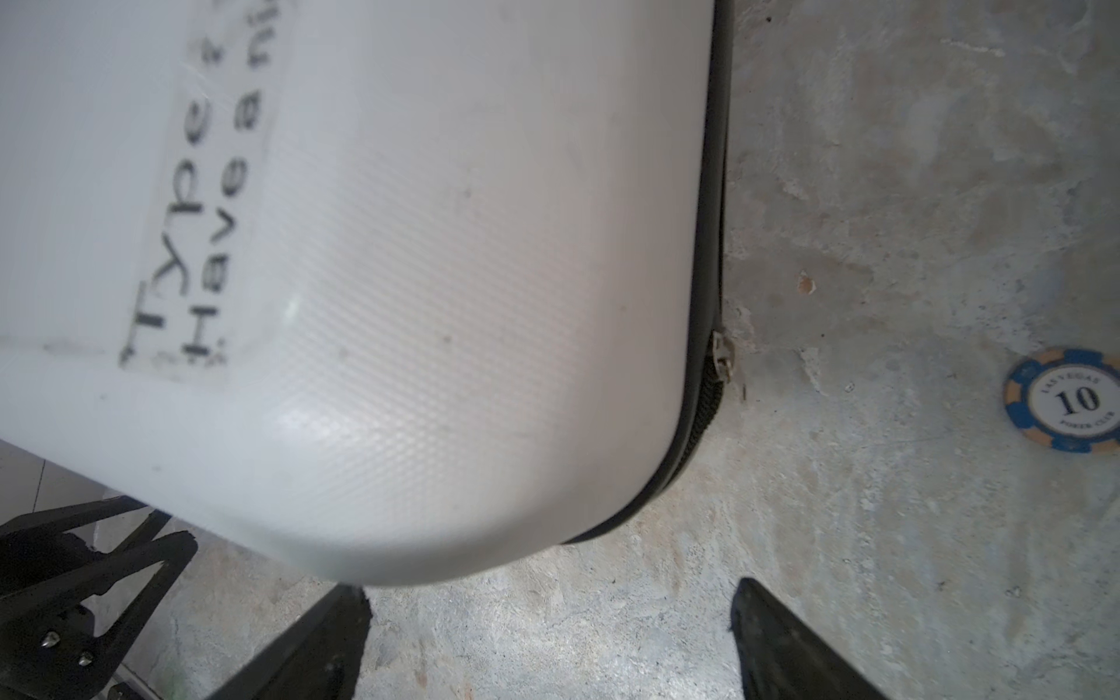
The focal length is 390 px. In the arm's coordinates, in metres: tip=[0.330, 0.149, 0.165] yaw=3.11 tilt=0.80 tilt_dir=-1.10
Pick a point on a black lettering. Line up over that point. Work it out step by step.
Black lettering: pixel (247, 110)
Going straight down, the gripper lands at: (650, 521)
Gap right in the image ≈ -0.019 m
Gap up in the image ≈ 0.081 m
Image right, in the arm's axes = (cos(yaw), sin(yaw)) = (cos(3.11), sin(3.11)) = (-1.000, 0.032)
Image up, in the arm's axes = (-sin(yaw), cos(yaw)) = (-0.032, -1.000)
Move = gap right × image right + gap up × image up = -0.019 × (-1.000, 0.032) + 0.081 × (-0.032, -1.000) = (0.016, -0.082) m
Target = tip + move = (0.330, 0.149) + (0.016, -0.082) = (0.346, 0.067) m
Distance to move = √(0.016² + (-0.082)²) = 0.084 m
Lined up to begin with (within 0.02 m)? 0.084 ≥ 0.02, so no
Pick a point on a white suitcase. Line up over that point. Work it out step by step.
White suitcase: pixel (359, 234)
Going straight down, the gripper lands at: (650, 521)
Gap right in the image ≈ 0.000 m
Gap up in the image ≈ 0.060 m
Image right, in the arm's axes = (cos(yaw), sin(yaw)) = (cos(3.11), sin(3.11)) = (-1.000, 0.032)
Image up, in the arm's axes = (-sin(yaw), cos(yaw)) = (-0.032, -1.000)
Move = gap right × image right + gap up × image up = 0.000 × (-1.000, 0.032) + 0.060 × (-0.032, -1.000) = (-0.002, -0.060) m
Target = tip + move = (0.330, 0.149) + (-0.002, -0.060) = (0.328, 0.089) m
Distance to move = √((-0.002)² + (-0.060)²) = 0.060 m
Lined up to begin with (within 0.02 m)? 0.060 ≥ 0.02, so no
